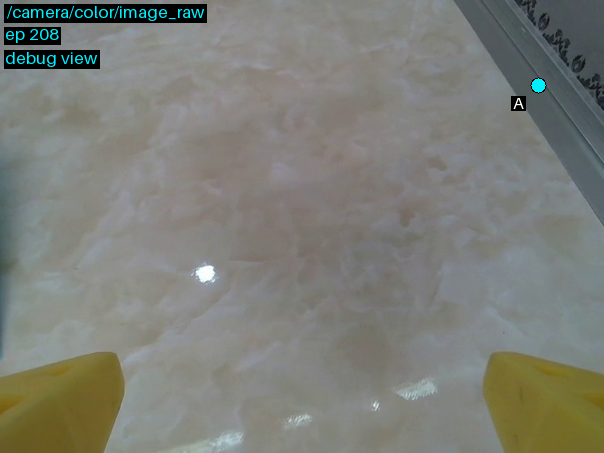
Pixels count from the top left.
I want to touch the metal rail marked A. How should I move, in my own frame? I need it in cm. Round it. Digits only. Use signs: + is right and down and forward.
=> [19, -5, 24]
